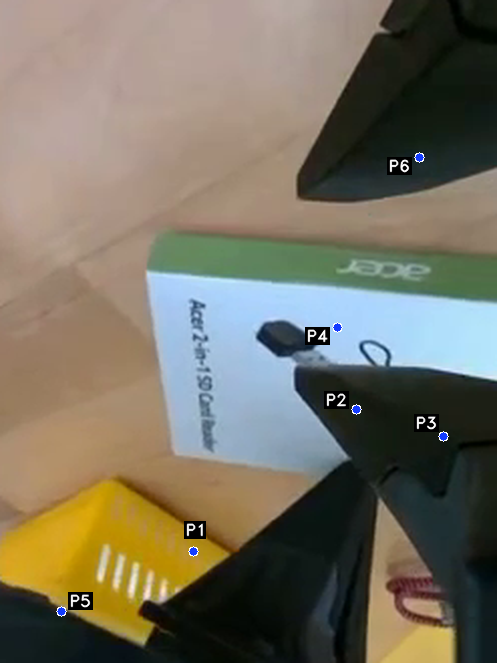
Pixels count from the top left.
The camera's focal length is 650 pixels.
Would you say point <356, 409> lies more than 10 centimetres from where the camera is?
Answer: nope
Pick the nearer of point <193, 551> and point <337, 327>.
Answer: point <337, 327>
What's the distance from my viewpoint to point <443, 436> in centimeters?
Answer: 6.2
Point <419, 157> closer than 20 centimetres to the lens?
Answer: yep
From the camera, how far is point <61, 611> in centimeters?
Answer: 12.1
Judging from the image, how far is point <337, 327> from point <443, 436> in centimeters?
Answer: 10.8
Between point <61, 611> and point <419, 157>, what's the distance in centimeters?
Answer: 10.2
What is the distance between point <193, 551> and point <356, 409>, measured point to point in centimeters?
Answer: 20.5
